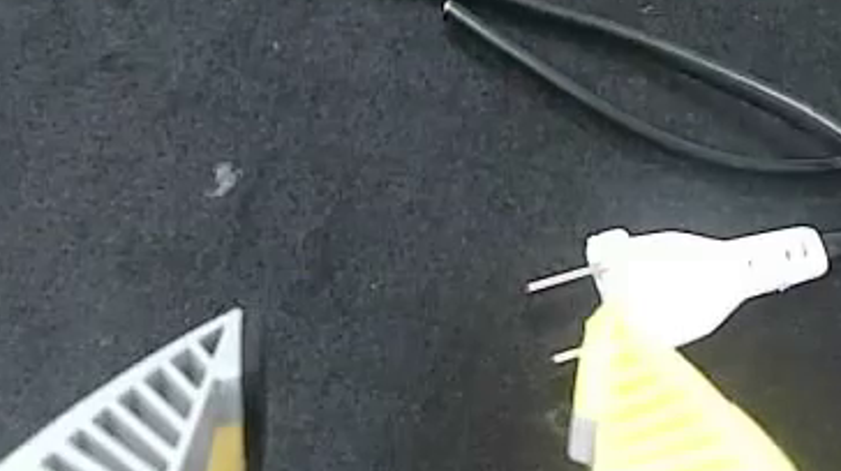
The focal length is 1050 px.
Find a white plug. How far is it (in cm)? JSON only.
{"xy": [680, 285], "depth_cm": 17.5}
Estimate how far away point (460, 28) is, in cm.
19.9
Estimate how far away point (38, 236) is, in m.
0.188
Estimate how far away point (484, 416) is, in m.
0.180
